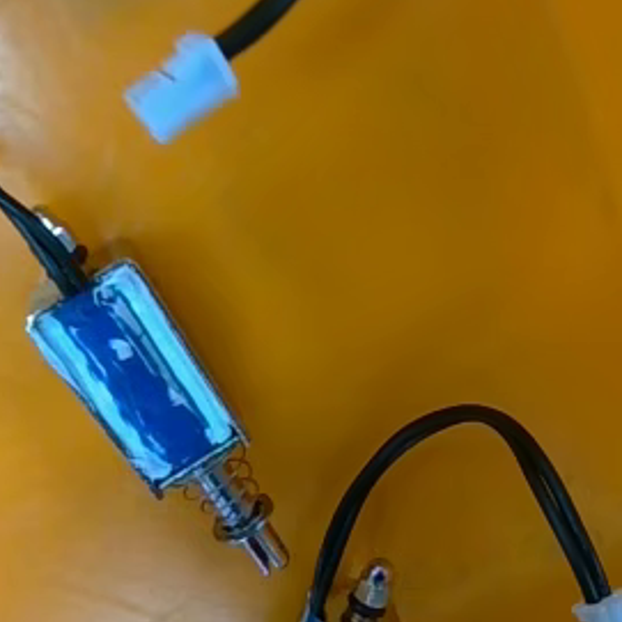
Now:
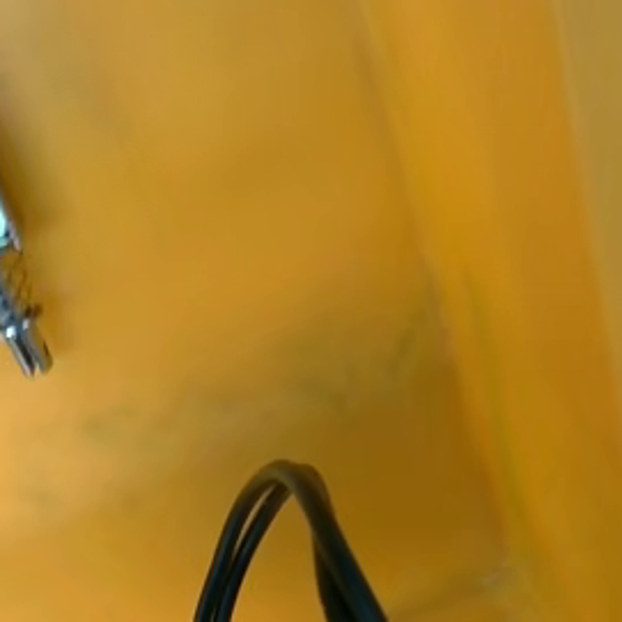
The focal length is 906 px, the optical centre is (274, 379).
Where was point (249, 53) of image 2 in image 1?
[470, 195]
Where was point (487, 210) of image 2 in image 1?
out of view
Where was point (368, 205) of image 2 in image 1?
[609, 342]
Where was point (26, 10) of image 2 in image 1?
[222, 182]
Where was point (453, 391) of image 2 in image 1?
out of view
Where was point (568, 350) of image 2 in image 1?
out of view
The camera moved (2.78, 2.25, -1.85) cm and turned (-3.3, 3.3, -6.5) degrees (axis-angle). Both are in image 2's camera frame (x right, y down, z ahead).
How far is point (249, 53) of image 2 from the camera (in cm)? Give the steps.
In image 1: (470, 195)
Lens distortion: small
Without the rotation = (470, 195) rotated by (3.3, -3.3, 6.5) degrees = (441, 163)
Shift in x = 441 - 249 = 192 px
Pixels from centre = 441 - 274 = 167 px
Depth = (focal length * move right - pixels from centre * move ahead) / shift = (906 * 2.78 - 167 * (-1.85)) / 192 = (2518.68 - (-308.95)) / 192 = 2827.63 / 192 = 14.7 cm
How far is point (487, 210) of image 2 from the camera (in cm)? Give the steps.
In image 1: out of view, so can't triangulate
Depth by eye ~ 12.9 cm
